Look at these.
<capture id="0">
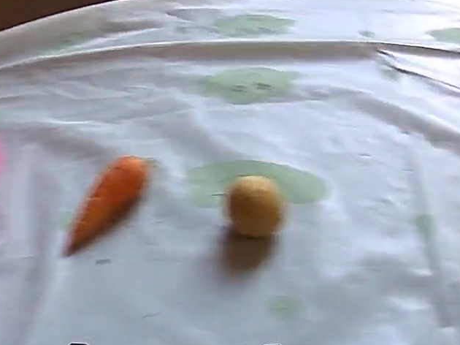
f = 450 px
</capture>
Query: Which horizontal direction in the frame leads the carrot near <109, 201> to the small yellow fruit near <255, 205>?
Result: Right.
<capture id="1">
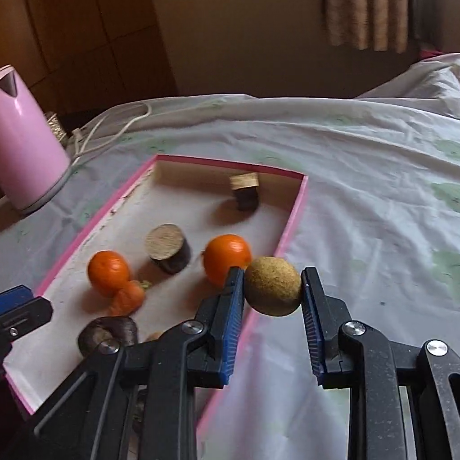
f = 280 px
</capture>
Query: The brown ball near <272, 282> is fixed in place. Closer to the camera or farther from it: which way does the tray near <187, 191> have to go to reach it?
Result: Closer.
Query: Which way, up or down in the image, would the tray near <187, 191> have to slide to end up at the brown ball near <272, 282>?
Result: Down.
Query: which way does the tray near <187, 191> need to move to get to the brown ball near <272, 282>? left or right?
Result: Right.
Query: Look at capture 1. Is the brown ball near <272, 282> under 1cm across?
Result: Nope.
